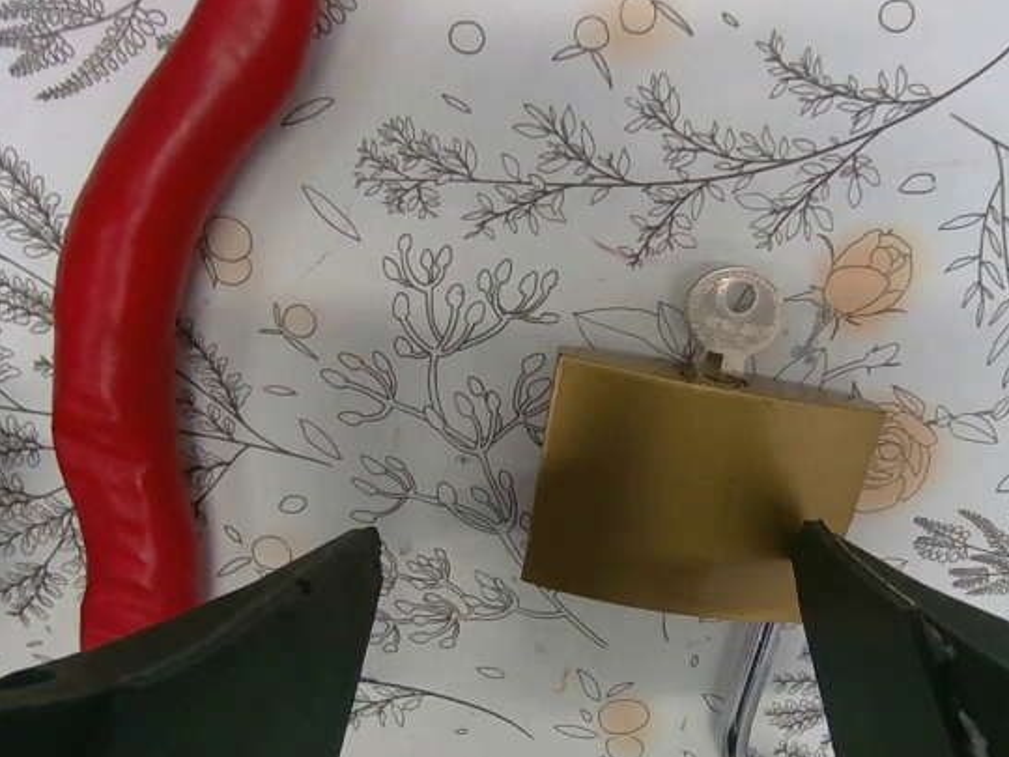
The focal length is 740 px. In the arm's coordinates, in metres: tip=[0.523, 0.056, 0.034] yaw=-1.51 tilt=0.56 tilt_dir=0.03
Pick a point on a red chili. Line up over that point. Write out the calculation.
Red chili: at (213, 92)
Where the gripper would land: (588, 545)
Offset right in the picture ≈ -0.062 m
Offset up in the picture ≈ 0.084 m
Picture right, in the arm's axes = (cos(yaw), sin(yaw)) = (cos(-1.51), sin(-1.51)) = (0.061, -0.998)
Picture up, in the arm's axes = (-sin(yaw), cos(yaw)) = (0.998, 0.061)
Move = offset right × picture right + offset up × picture up = -0.062 × (0.061, -0.998) + 0.084 × (0.998, 0.061) = (0.080, 0.067) m
New position = tip + move = (0.523, 0.056) + (0.080, 0.067) = (0.603, 0.123) m
Length of the move = √(0.080² + 0.067²) = 0.104 m
Lined up to begin with (within 0.02 m)? 0.104 ≥ 0.02, so no
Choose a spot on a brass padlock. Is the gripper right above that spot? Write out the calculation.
Brass padlock: at (682, 471)
Where the gripper would land: (588, 545)
Offset right in the picture ≈ 0.019 m
Offset up in the picture ≈ 0.017 m
Picture right, in the arm's axes = (cos(yaw), sin(yaw)) = (cos(-1.51), sin(-1.51)) = (0.061, -0.998)
Picture up, in the arm's axes = (-sin(yaw), cos(yaw)) = (0.998, 0.061)
Move = offset right × picture right + offset up × picture up = 0.019 × (0.061, -0.998) + 0.017 × (0.998, 0.061) = (0.018, -0.018) m
New position = tip + move = (0.523, 0.056) + (0.018, -0.018) = (0.541, 0.038) m
Length of the move = √(0.018² + (-0.018)²) = 0.025 m
Lined up (within 0.02 m)? 0.025 ≥ 0.02, so no
